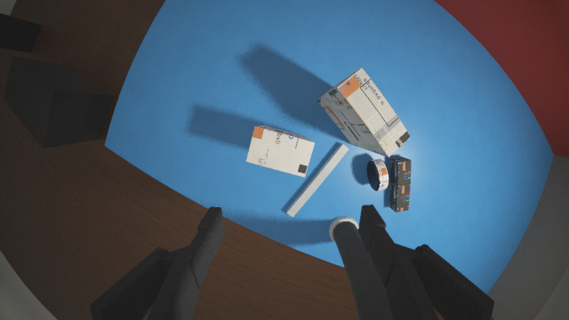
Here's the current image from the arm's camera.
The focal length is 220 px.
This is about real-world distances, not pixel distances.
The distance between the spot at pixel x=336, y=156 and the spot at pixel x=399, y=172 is 0.19 m.
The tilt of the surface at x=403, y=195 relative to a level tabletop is 0°.
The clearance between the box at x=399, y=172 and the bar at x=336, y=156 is 0.14 m.
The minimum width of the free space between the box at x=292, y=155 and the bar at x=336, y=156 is 0.06 m.
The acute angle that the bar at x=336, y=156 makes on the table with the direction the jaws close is 51°.
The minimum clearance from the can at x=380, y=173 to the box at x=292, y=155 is 0.18 m.
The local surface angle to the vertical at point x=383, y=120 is 90°.
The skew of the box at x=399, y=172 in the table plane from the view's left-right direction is 85°.
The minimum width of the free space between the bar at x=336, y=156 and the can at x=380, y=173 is 0.07 m.
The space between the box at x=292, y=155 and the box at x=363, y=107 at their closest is 0.09 m.
